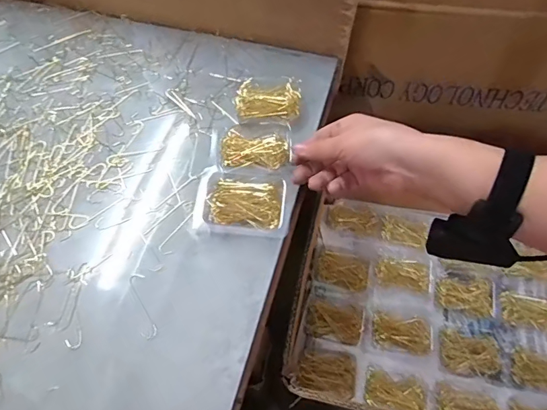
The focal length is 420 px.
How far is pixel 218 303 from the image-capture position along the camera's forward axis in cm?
38.5

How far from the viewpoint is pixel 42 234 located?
1.371 feet

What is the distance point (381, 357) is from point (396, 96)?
0.371 m

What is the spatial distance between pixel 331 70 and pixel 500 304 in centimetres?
39.6

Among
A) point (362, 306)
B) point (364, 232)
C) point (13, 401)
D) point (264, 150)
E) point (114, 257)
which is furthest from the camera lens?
point (364, 232)

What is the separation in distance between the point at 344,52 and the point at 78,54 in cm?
35.1

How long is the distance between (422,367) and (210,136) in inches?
15.89

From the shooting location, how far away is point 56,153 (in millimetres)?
467

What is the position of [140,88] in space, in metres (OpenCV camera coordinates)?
(-0.167, -0.146, 0.521)

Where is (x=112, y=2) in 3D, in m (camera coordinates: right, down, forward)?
(-0.228, -0.287, 0.586)

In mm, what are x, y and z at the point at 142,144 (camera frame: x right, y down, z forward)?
(-150, -70, 478)

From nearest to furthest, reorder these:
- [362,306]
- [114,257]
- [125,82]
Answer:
[114,257] → [125,82] → [362,306]

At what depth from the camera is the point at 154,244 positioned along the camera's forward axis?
16.23 inches

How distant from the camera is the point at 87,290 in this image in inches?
15.34

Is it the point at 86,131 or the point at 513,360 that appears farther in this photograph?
the point at 513,360

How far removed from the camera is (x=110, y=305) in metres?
0.384

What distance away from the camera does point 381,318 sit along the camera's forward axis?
59.8cm

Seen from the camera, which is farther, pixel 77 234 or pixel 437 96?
pixel 437 96

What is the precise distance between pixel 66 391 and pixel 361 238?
1.502ft

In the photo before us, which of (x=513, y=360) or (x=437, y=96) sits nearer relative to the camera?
(x=513, y=360)

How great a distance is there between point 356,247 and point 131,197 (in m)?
0.366

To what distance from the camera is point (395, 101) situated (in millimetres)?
645

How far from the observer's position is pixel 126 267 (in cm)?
40.1
